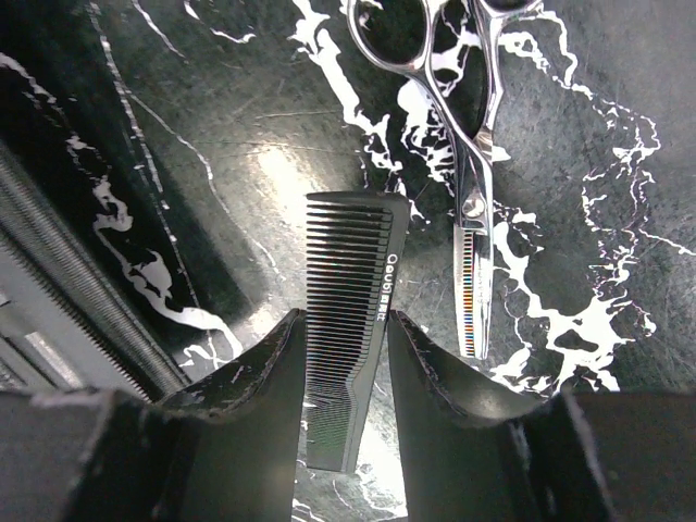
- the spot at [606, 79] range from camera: 12.7 cm
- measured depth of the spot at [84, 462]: 3.2 cm
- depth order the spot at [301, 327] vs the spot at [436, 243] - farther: the spot at [436, 243]
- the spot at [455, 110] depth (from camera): 13.7 cm
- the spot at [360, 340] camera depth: 15.8 cm
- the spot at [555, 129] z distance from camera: 13.6 cm
